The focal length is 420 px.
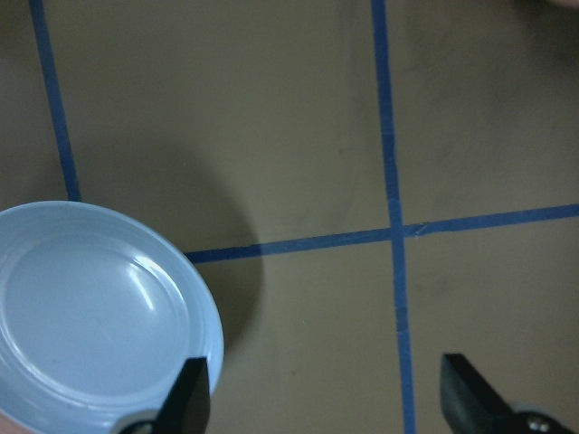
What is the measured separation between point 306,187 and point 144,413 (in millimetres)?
222

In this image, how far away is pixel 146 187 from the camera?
324mm

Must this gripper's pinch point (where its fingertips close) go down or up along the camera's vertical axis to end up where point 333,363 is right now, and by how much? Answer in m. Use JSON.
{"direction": "down", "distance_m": 0.064}

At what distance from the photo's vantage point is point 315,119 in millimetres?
315

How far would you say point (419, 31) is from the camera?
0.303m

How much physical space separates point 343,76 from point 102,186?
0.201 m

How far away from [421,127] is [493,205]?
83mm

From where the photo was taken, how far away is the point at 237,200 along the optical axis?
325 millimetres

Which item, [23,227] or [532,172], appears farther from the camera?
[532,172]

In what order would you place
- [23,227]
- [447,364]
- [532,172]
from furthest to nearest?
[532,172]
[23,227]
[447,364]

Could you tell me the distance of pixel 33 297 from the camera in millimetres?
332

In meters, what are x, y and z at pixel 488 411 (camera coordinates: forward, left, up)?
(0.114, -0.054, -0.053)

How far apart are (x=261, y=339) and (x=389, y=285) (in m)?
0.113

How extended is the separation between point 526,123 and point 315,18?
0.175 m

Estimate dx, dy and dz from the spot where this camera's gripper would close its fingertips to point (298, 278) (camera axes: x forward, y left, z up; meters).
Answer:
(0.175, 0.006, 0.009)

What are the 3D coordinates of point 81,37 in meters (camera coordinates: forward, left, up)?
(0.305, 0.152, 0.131)

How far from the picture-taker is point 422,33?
0.997 feet

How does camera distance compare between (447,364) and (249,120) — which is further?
(249,120)

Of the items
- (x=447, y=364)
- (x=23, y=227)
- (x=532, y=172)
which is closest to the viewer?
(x=447, y=364)

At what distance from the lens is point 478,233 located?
32.6cm

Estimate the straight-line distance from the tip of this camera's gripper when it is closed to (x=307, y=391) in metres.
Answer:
0.212

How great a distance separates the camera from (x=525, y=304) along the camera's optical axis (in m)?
0.335

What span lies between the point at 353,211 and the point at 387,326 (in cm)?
9.9

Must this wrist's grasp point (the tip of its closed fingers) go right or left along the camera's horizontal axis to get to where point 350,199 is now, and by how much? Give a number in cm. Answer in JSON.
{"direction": "right", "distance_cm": 3.4}

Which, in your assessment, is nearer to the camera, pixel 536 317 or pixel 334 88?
pixel 334 88

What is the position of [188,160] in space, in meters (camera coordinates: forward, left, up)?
(0.320, 0.078, 0.043)

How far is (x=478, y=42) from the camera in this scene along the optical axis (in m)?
0.305
